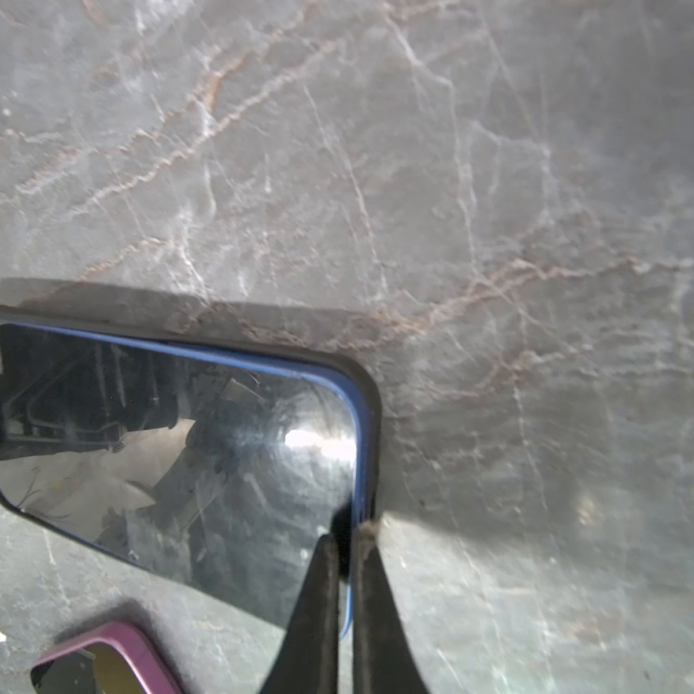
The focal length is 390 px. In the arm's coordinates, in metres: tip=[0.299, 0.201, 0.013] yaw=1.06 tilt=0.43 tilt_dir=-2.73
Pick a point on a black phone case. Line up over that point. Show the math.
Black phone case: at (372, 424)
Spot straight below the gripper: (359, 511)
Gap right in the image ≈ 0.004 m
Gap up in the image ≈ 0.026 m
Image right, in the arm's axes = (cos(yaw), sin(yaw)) = (cos(1.06), sin(1.06)) = (0.489, 0.872)
Image up, in the arm's axes = (-sin(yaw), cos(yaw)) = (-0.872, 0.489)
Move = gap right · image right + gap up · image up = 0.004 · (0.489, 0.872) + 0.026 · (-0.872, 0.489) = (-0.021, 0.016) m
Target = tip + move = (0.299, 0.201) + (-0.021, 0.016) = (0.278, 0.217) m
Distance to move = √((-0.021)² + 0.016²) = 0.026 m
Lined up already (within 0.02 m)? 0.026 ≥ 0.02, so no
